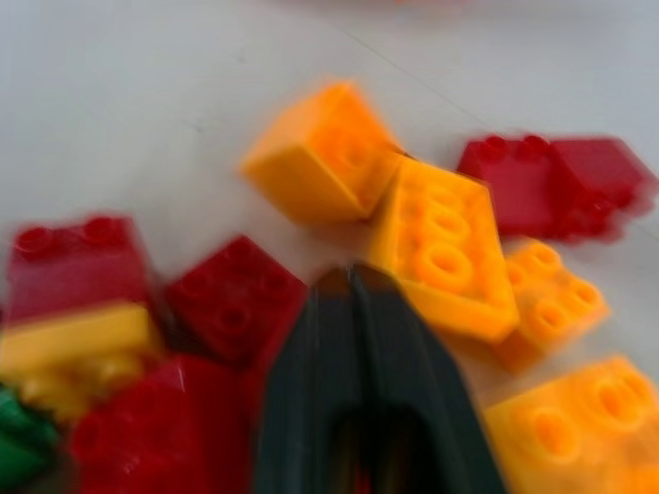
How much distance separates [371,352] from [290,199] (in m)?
0.076

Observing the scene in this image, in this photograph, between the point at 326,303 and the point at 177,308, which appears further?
the point at 177,308

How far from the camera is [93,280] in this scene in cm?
9.8

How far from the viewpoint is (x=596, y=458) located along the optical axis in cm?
8.2

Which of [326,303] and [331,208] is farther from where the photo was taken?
[331,208]

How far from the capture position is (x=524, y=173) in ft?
0.473

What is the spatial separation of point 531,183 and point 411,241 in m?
0.064

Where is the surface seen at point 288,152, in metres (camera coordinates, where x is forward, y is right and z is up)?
(0.113, -0.010, 0.026)

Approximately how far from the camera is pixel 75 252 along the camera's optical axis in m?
0.104

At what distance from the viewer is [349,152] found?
124 mm

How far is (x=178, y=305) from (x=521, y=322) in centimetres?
9.1

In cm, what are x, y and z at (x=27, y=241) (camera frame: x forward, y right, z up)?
(10.3, -7.6, 0.1)

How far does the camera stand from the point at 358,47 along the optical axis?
0.726ft

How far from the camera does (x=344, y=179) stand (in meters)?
0.121

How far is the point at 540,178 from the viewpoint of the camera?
5.68 inches

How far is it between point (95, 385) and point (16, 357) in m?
0.016

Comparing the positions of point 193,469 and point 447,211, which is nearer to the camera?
point 193,469

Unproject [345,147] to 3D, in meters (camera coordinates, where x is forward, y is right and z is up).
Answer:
(0.123, 0.007, 0.030)

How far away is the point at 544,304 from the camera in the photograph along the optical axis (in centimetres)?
10.9

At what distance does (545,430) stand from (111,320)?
0.095 m
